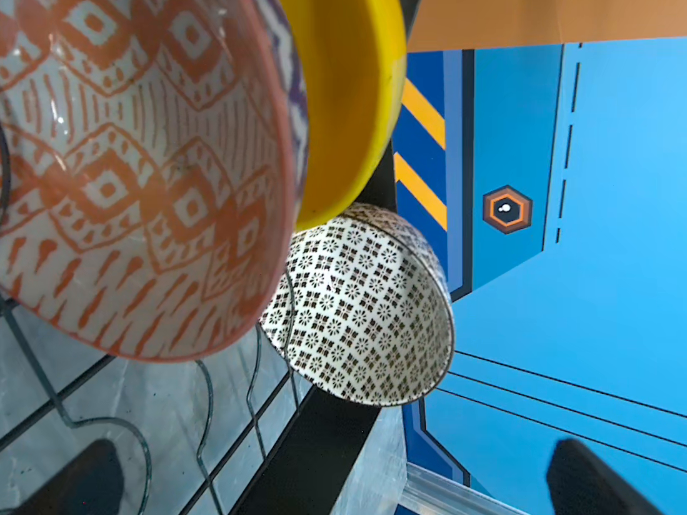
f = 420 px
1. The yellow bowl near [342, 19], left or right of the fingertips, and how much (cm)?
0.2 cm right
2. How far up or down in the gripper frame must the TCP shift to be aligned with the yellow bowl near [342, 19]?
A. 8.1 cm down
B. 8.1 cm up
B.
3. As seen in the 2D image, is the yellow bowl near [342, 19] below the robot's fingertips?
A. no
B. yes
A.
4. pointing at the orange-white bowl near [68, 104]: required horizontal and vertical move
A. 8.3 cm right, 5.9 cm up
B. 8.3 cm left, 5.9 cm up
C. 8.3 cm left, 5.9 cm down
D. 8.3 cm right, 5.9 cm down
B.
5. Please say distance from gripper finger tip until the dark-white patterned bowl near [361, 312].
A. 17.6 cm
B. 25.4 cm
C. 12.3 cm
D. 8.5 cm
A.
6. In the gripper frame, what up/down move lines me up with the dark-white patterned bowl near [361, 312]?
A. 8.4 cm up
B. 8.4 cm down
B.
